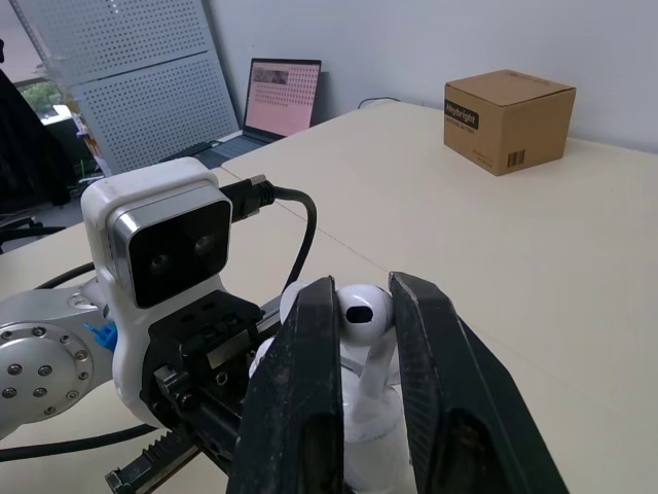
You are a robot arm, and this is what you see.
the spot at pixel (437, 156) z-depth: 61 cm.
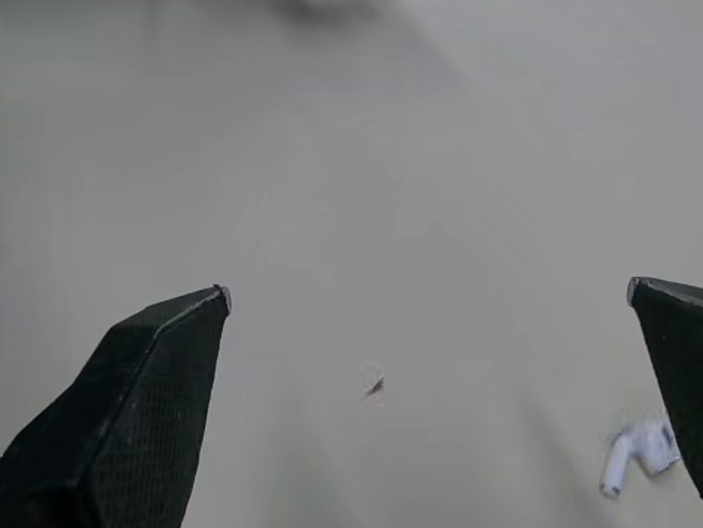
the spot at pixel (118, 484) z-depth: 6 cm.
